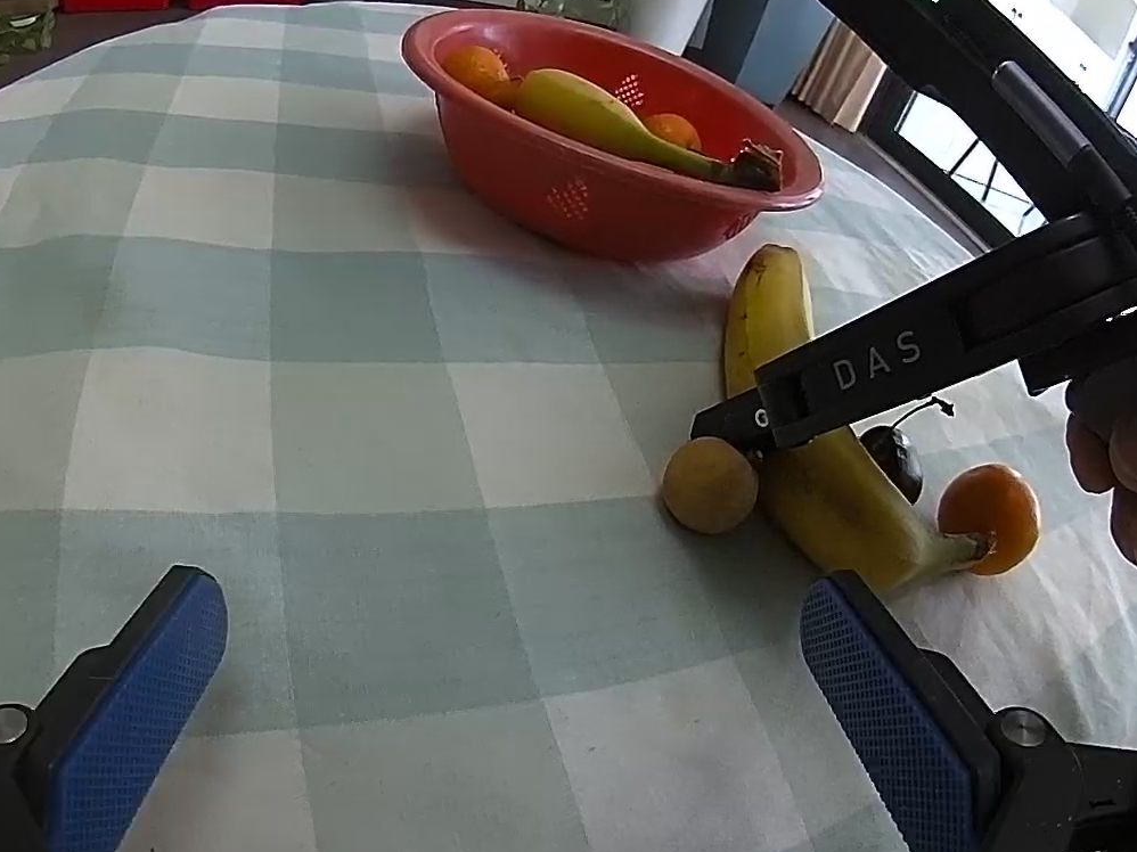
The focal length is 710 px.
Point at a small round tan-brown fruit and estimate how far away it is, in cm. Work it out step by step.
Location: (706, 486)
Edges: (682, 523), (737, 450)
Apparent size = sqrt((737 - 682)**2 + (523 - 450)**2) = 91 px
True size ~ 2.5 cm
Depth = focal length * true size / apparent size = 710 * 2.5 / 91 = 19.5 cm
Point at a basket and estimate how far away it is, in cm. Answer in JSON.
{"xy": [599, 203], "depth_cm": 25.4}
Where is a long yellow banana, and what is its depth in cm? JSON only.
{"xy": [827, 491], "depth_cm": 18.8}
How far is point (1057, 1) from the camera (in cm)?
219.1
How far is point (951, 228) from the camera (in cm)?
203.5
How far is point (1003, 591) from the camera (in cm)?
20.9
